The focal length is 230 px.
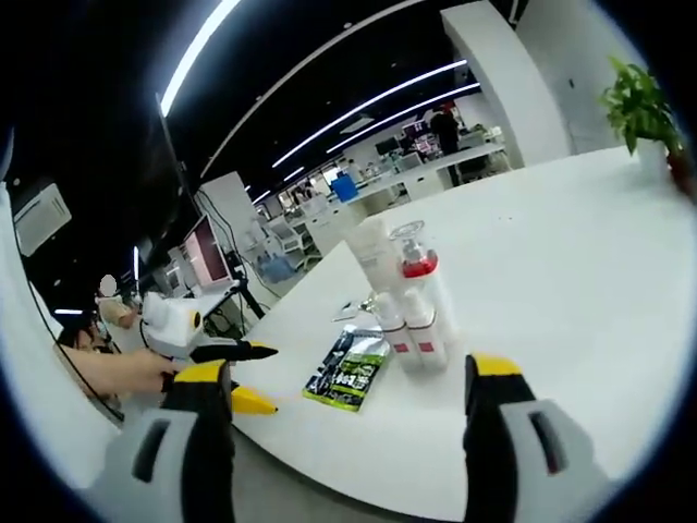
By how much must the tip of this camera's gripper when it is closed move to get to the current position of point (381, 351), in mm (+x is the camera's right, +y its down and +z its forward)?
(41, 80, 189)

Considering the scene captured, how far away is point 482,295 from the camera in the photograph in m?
0.309

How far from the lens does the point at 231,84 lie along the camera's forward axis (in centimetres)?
189.5

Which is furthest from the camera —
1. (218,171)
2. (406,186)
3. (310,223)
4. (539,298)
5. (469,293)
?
(218,171)

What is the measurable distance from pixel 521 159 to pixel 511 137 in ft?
0.890

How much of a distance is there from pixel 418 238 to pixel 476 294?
18.0 centimetres

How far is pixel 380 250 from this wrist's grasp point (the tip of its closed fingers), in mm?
142

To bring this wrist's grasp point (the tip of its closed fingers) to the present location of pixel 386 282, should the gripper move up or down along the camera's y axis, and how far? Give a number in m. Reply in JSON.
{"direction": "up", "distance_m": 0.029}

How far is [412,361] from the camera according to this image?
0.241 m

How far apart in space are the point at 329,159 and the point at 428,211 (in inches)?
198.36

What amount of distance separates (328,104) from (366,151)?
6.044ft

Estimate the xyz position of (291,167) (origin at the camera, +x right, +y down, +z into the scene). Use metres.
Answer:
(-1.340, -2.256, 5.123)

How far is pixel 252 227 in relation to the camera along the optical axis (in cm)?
405.8

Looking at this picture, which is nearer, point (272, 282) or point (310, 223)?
point (310, 223)

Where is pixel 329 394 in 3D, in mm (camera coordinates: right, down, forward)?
(-24, 189, 280)

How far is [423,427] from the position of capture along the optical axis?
7.04 inches

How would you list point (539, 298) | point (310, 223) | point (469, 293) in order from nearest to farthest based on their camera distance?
point (539, 298) < point (469, 293) < point (310, 223)

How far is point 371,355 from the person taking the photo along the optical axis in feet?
1.042

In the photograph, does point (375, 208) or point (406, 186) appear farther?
point (375, 208)

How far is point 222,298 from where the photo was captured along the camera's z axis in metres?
0.609

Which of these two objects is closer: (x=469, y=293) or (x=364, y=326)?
(x=469, y=293)

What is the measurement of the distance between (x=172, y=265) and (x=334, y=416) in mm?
1588

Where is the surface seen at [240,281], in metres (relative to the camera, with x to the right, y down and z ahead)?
(-0.350, 0.071, 0.695)

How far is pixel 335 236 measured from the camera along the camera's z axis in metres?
3.025

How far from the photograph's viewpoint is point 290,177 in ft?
17.018

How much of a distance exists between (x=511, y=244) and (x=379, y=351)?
33.4 centimetres

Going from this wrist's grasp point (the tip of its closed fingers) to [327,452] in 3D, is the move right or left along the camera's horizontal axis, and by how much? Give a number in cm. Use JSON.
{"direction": "left", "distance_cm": 3.3}
